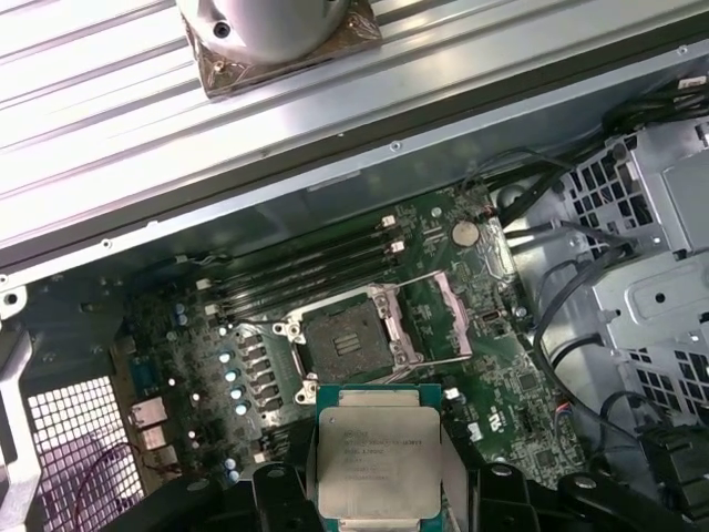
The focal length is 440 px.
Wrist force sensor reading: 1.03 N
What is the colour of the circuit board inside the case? Green
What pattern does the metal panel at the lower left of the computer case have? A grid of small holes
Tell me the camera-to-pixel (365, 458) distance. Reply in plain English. Approximately 0.152m.
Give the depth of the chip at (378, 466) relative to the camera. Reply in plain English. Approximately 0.152m.
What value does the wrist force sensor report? 1.03 N
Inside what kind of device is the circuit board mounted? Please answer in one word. Computer
